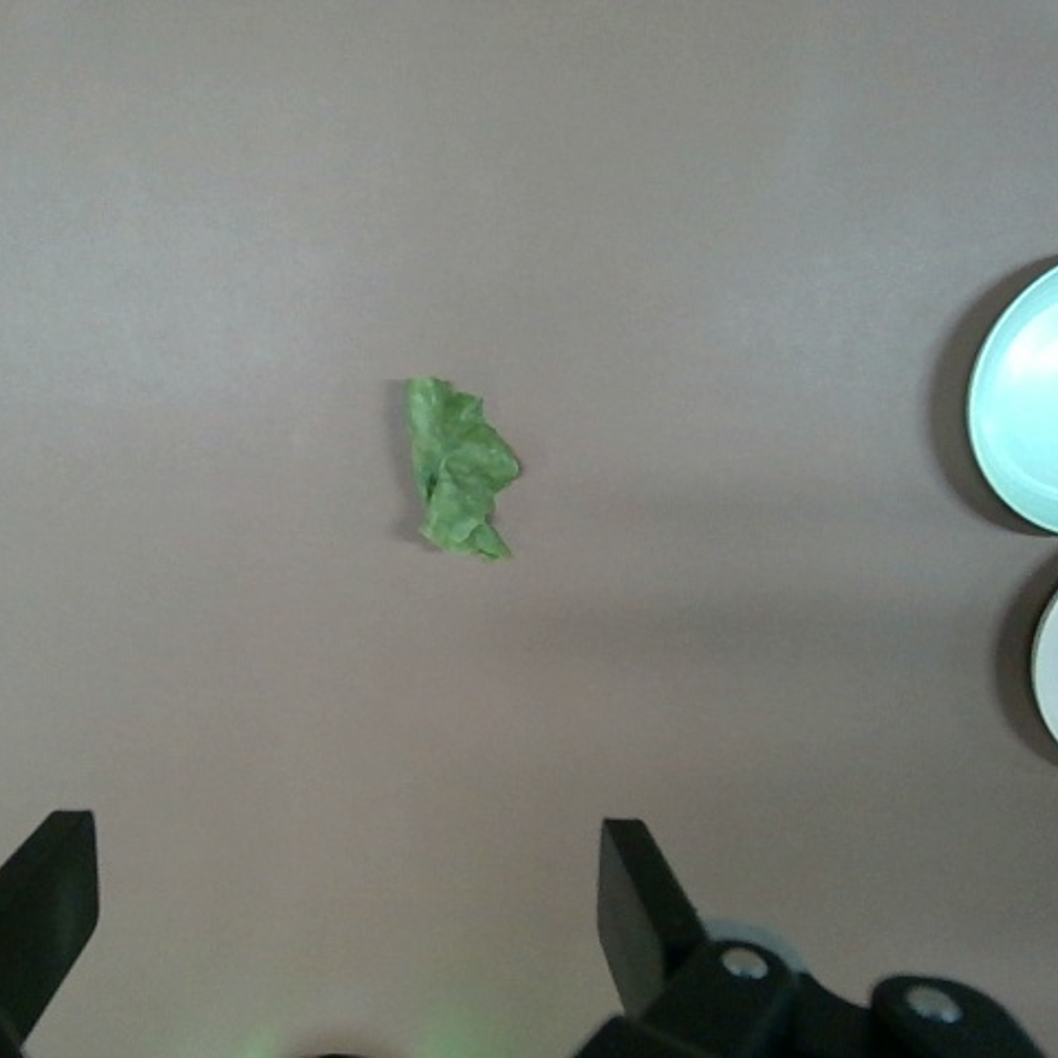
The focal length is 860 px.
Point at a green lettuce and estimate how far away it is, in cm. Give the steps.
Pixel: (463, 461)
Edges: (455, 391), (478, 555)
Apparent size = √((478 − 455)² + (555 − 391)²) = 166 px
Physical size ≈ 11.8 cm
Distance from the camera = focal length × physical size ÷ apparent size = 860 × 11.8 ÷ 166 = 61.1 cm
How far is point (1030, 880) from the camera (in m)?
0.664
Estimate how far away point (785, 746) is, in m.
0.651
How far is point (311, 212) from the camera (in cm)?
59.5
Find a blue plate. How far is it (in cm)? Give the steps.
Pixel: (1037, 386)
Edges: (1034, 283), (1034, 521)
Apparent size = 521 − 283 = 238 px
Physical size ≈ 16.2 cm
Distance from the camera = focal length × physical size ÷ apparent size = 860 × 16.2 ÷ 238 = 58.5 cm
